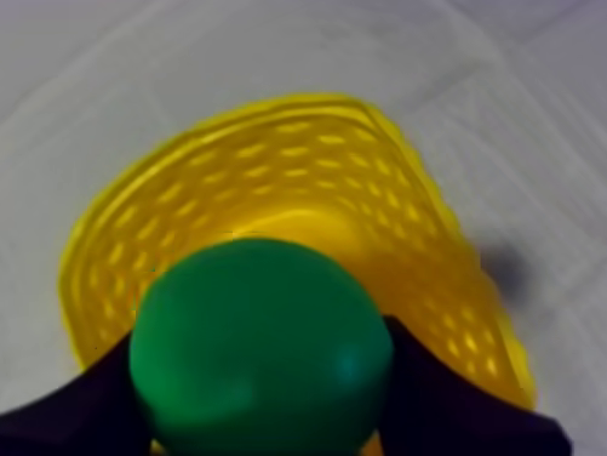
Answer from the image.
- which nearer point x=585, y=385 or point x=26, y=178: Point x=585, y=385
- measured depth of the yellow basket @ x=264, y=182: 11.4 inches
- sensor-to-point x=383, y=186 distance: 10.0 inches
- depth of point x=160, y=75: 14.6 inches
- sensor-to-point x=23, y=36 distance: 13.7 inches
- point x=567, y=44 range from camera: 13.5 inches
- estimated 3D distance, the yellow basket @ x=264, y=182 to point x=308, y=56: 5.2 inches
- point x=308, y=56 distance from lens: 14.2 inches
